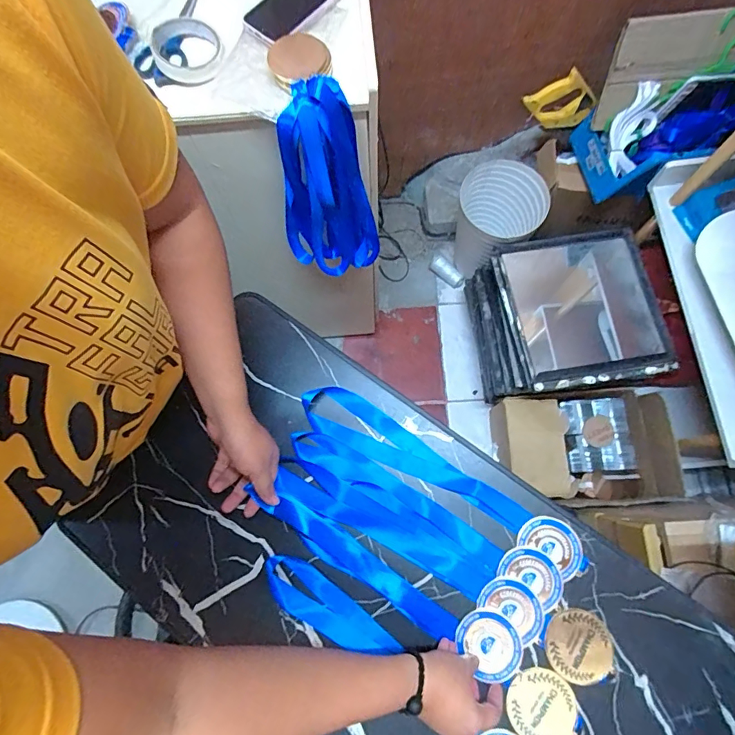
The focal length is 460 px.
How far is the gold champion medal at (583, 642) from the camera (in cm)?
50.7
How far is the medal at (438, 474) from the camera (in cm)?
56.0
